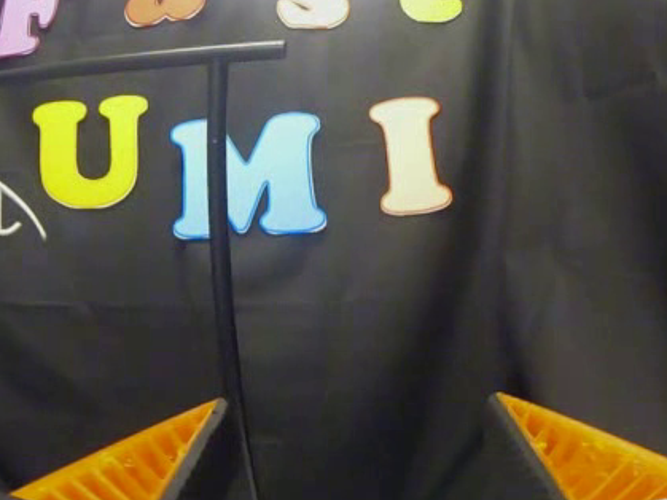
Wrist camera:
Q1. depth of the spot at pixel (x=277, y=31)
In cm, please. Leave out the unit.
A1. 119

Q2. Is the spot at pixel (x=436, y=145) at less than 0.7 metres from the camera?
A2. no

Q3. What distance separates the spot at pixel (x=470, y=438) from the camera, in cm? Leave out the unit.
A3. 130

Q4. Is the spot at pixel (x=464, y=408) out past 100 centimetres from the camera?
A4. yes

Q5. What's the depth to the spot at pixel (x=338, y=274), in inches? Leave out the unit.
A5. 48

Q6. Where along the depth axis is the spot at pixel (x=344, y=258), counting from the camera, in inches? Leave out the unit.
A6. 48

